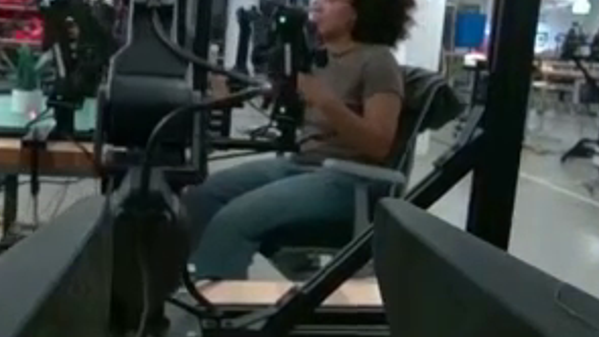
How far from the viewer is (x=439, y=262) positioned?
88mm

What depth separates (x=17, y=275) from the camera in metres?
0.073

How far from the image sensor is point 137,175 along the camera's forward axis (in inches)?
18.84

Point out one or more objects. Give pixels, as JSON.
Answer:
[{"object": "person", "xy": [327, 132]}]

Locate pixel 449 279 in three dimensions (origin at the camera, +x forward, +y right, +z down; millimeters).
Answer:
(86, 18, 13)

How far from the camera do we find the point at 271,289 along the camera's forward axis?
787 millimetres

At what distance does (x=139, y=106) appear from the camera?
47.7 centimetres

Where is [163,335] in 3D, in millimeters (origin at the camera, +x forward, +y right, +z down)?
(599, -126, 152)

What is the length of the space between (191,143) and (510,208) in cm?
37.3

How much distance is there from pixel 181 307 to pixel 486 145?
0.350m

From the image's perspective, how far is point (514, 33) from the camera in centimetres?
67.7

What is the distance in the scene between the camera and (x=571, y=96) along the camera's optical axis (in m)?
5.400

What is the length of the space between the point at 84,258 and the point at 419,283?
0.045 m

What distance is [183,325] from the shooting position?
2.167 feet
